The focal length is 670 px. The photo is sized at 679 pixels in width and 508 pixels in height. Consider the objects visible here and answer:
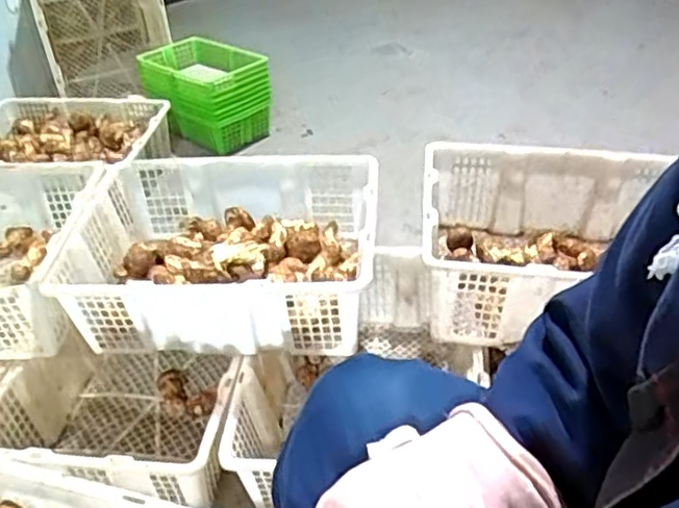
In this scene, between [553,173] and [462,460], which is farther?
[553,173]

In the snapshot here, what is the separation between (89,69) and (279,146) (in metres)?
0.93

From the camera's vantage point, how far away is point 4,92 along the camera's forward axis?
238.1 cm

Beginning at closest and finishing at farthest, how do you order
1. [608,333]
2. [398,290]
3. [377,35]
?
[608,333] < [398,290] < [377,35]

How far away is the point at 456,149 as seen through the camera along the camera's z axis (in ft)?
3.84

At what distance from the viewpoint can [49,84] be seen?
2.47 m

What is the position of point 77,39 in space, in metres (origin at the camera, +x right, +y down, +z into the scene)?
(-0.903, -0.741, 2.310)

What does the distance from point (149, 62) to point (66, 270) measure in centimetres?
115.9

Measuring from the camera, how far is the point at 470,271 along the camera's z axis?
918 mm

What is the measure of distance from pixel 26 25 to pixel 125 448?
1.70m

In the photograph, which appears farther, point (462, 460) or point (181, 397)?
point (181, 397)

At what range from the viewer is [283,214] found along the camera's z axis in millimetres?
1273

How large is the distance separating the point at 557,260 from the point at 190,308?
1.989 feet

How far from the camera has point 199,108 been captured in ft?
6.67

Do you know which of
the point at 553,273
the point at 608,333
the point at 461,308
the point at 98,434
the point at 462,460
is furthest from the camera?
the point at 98,434

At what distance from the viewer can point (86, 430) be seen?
114.9 centimetres

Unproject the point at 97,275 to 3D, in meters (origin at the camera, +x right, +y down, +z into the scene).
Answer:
(-0.413, 0.036, 1.142)

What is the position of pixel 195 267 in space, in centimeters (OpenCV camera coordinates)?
(-22.4, 2.0, 104.1)

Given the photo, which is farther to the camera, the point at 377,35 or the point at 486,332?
the point at 377,35

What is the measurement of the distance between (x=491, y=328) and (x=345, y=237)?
36.7 centimetres

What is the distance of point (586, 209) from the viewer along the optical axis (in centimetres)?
120.0

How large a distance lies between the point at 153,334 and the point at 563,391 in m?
0.76

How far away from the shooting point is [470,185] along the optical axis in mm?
1194
